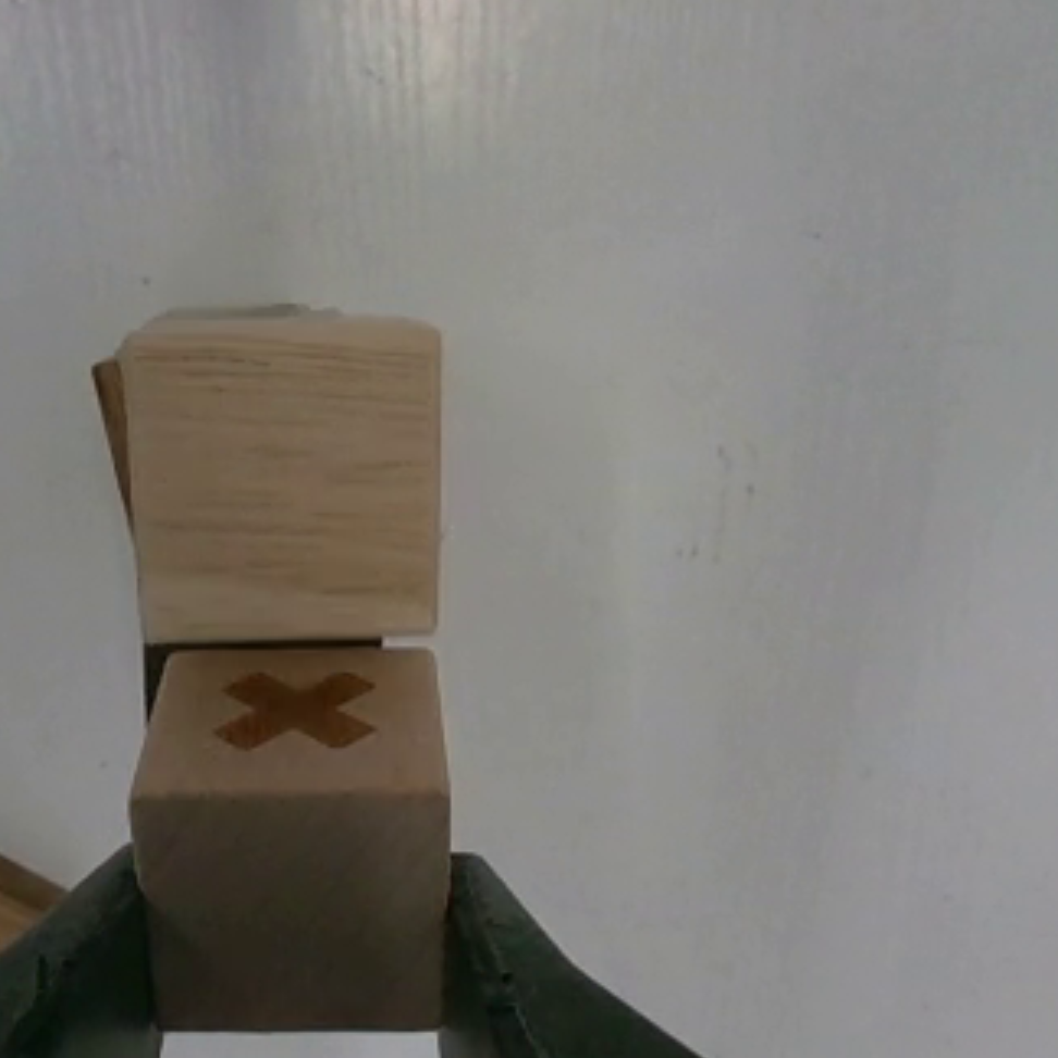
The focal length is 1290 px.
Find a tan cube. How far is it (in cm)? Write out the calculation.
Location: (292, 778)
Opposite edges: (135, 840), (448, 840)
Apparent size = 448 − 135 = 313 px
Actual size ≈ 3.1 cm
Distance from the camera = focal length × actual size ÷ apparent size = 1290 × 3.1 ÷ 313 = 12.8 cm
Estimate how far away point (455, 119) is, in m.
0.261
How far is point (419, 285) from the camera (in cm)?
27.2
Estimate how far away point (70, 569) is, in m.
0.290
